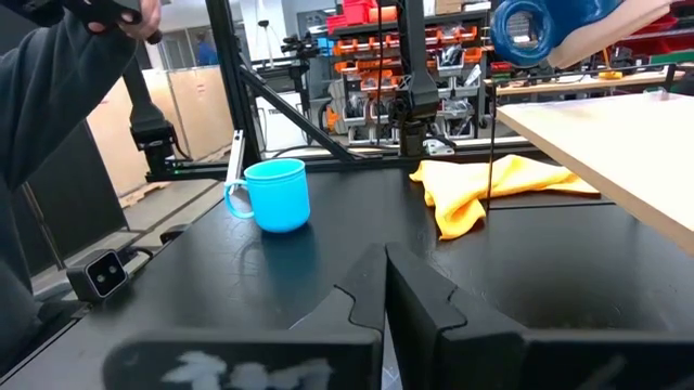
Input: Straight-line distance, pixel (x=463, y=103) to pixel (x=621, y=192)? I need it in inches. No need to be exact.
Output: 110 inches.
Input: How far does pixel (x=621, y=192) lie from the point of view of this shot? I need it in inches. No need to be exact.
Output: 8 inches.
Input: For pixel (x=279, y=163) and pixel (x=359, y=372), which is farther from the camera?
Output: Pixel (x=279, y=163).
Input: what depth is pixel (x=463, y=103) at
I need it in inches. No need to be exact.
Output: 109 inches.
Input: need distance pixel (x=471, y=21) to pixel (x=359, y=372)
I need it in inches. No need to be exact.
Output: 102 inches.
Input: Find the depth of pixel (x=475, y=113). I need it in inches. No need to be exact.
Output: 113 inches.
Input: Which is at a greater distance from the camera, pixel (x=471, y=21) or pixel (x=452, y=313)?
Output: Pixel (x=471, y=21).
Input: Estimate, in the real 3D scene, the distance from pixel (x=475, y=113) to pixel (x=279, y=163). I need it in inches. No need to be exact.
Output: 106 inches.
